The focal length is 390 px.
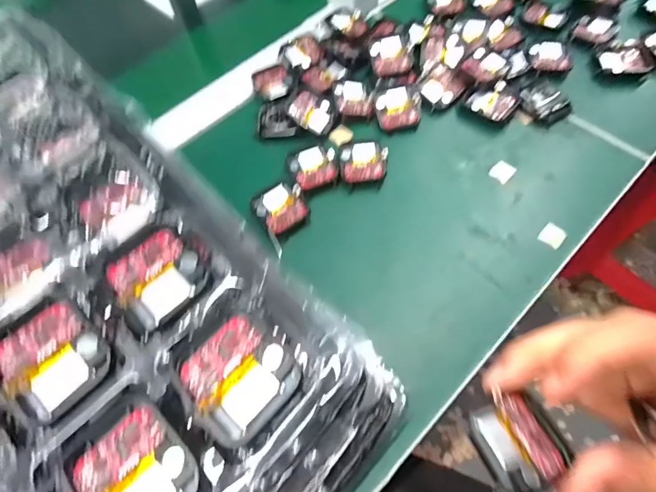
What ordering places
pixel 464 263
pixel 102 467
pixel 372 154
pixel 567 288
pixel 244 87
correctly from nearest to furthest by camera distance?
pixel 102 467
pixel 464 263
pixel 372 154
pixel 244 87
pixel 567 288

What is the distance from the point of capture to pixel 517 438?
0.536 ft

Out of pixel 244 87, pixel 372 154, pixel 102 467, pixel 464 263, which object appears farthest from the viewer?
pixel 244 87

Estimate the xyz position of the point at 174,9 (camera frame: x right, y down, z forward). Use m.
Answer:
(-0.274, -0.422, 0.698)

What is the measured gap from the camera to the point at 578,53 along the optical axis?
1.206 feet

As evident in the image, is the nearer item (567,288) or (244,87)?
(244,87)

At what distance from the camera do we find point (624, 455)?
152 millimetres

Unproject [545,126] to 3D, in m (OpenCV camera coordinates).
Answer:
(0.185, -0.101, 0.332)

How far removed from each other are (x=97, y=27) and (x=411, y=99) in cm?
55.3

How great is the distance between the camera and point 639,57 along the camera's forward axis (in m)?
0.356

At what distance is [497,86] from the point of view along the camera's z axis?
1.136 feet

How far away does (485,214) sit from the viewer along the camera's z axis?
30.0cm

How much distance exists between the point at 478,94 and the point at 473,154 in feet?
0.203

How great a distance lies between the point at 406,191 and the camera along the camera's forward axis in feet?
1.039

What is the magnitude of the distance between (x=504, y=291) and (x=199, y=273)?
207 mm

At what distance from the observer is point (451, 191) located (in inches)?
12.23

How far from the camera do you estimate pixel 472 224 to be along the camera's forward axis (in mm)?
299

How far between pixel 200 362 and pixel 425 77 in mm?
318

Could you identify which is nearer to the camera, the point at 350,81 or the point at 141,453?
the point at 141,453

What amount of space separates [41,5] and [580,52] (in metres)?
0.667

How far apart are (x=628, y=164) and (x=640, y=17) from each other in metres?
0.189

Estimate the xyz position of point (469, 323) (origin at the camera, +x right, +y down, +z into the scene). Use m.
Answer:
(0.096, 0.052, 0.266)

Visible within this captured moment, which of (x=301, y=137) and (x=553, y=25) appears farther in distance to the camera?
(x=553, y=25)
